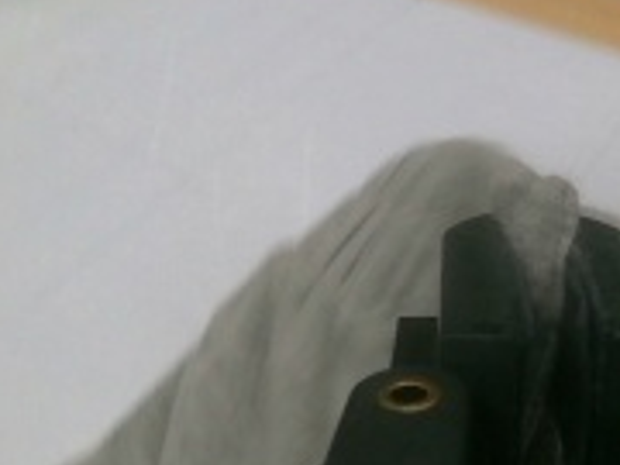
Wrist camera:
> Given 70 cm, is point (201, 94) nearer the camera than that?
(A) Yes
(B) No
A
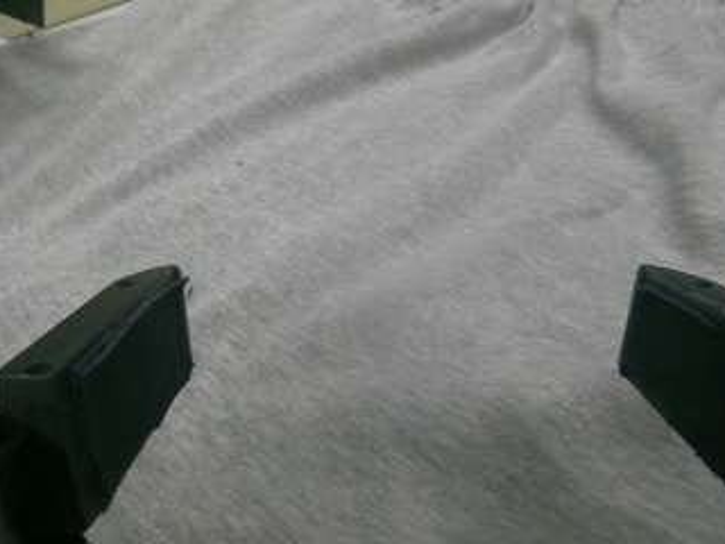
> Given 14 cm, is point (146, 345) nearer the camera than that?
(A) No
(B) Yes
B
